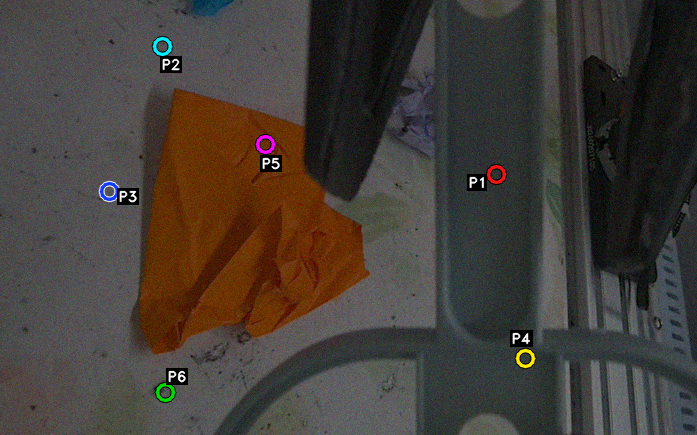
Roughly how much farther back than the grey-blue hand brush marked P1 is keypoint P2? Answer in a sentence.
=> Depth difference is 20.3 centimeters.
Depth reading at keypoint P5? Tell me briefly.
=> 28.3 centimeters from the camera.
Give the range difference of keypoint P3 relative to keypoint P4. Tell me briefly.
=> Something like 17.3 centimeters.
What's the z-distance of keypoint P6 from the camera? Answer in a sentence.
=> I'd estimate 24.7 centimeters.
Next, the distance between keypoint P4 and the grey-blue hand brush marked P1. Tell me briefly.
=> Around 3.0 centimeters.
